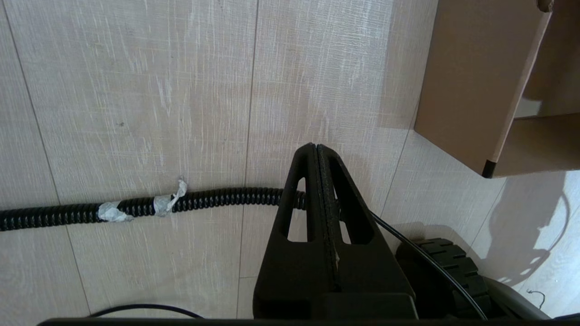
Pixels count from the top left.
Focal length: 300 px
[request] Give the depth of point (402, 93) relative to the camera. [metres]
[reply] around 0.347 m
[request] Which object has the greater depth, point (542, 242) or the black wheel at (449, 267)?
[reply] point (542, 242)
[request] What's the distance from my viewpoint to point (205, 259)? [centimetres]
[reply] around 40.4 cm
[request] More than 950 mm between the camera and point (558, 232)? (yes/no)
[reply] no
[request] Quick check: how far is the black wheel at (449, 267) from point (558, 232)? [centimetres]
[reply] around 33.9 cm
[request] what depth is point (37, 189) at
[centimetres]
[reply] around 31.3 cm
